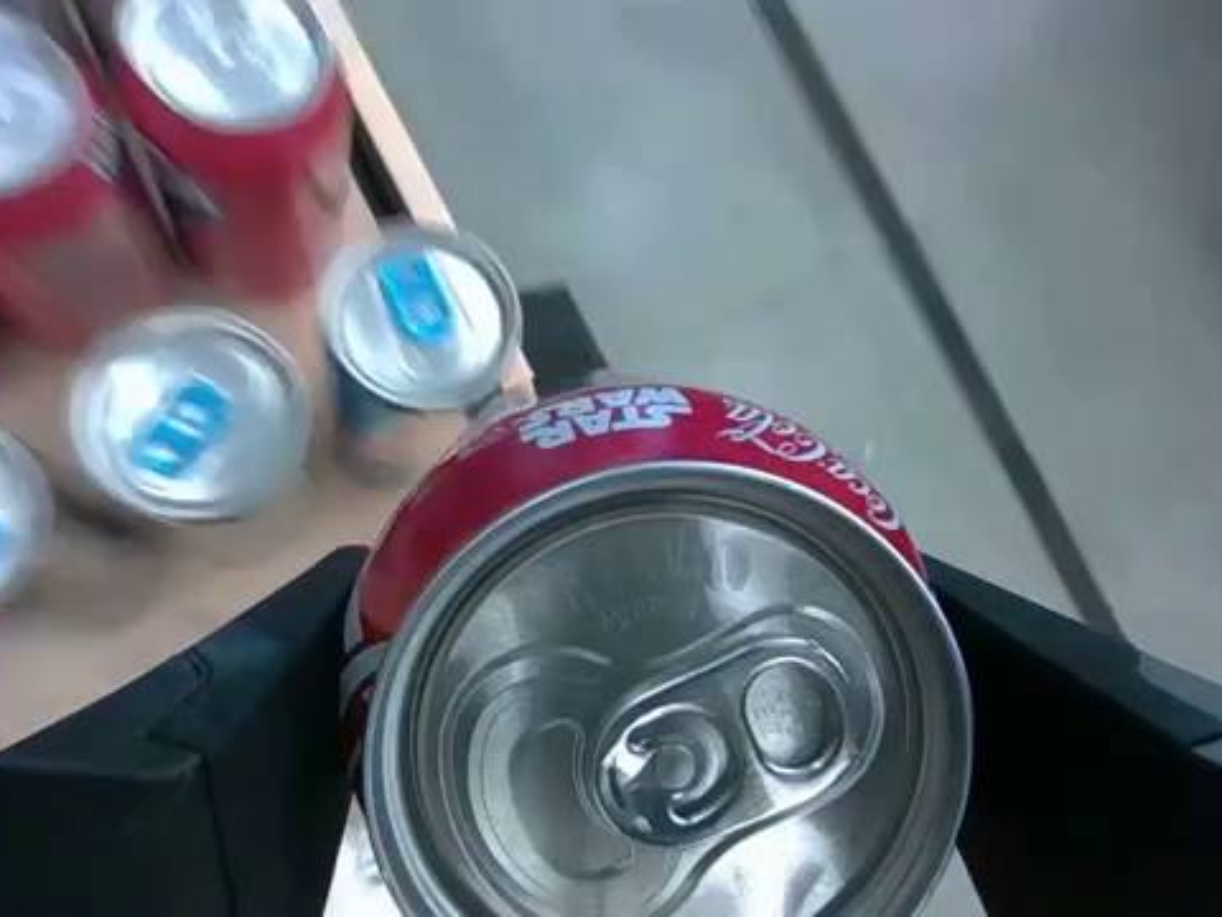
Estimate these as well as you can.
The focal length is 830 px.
estimated width of the silver lid located at <187, 385> - 55 mm.
distance the red can located at <238, 105> to the silver lid located at <187, 385> - 88 mm.
the red can located at <238, 105> depth value - 235 mm.
